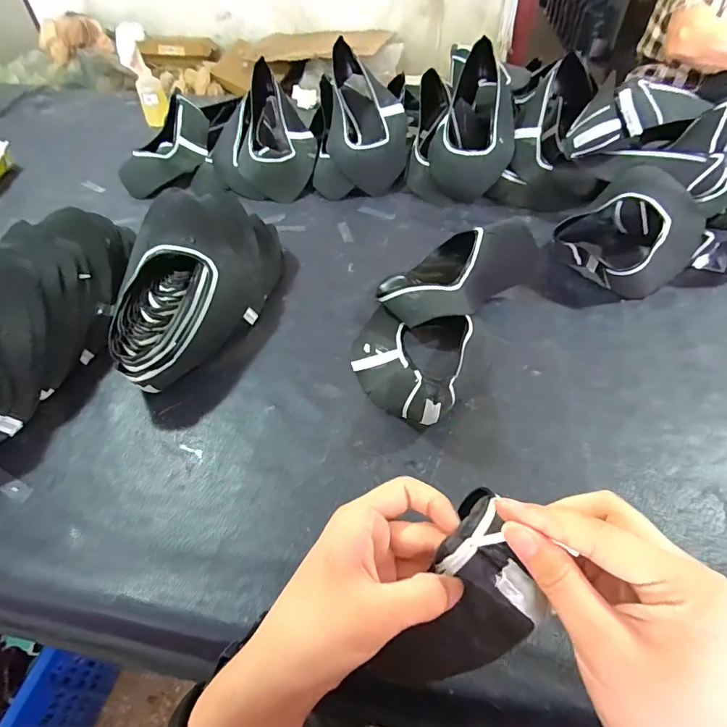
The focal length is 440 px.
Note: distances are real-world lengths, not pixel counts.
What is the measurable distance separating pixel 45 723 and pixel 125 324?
74.8cm

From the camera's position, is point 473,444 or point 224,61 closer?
point 473,444

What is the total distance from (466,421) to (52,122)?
113.1 centimetres

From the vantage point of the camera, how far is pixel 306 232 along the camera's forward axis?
0.741m

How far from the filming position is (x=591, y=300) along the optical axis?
594mm

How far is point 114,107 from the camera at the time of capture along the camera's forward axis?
1.197 meters

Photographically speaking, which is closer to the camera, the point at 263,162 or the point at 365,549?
the point at 365,549

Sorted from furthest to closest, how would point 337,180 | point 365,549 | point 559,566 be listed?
point 337,180 > point 365,549 > point 559,566

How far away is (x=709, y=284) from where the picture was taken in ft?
2.001

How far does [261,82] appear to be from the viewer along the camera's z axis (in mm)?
835

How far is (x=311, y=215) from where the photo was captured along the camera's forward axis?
30.82 inches

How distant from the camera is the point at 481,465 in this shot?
1.447 feet

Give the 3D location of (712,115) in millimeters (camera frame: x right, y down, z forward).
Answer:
(489, -348, 612)

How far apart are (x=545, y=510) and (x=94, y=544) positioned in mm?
382

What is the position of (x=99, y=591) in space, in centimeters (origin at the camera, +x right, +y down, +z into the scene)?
(-21.6, 18.7, 35.8)

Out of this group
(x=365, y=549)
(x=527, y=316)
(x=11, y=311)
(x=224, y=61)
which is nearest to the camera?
(x=365, y=549)

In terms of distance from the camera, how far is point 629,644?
16.4 cm

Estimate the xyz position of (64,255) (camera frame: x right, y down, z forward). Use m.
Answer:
(-0.360, -0.130, 0.525)

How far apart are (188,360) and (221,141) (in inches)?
23.76

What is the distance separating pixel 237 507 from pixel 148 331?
225 millimetres

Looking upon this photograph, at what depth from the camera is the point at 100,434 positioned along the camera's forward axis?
0.481 meters

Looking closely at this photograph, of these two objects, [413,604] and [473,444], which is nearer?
[413,604]

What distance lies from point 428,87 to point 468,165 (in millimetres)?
191
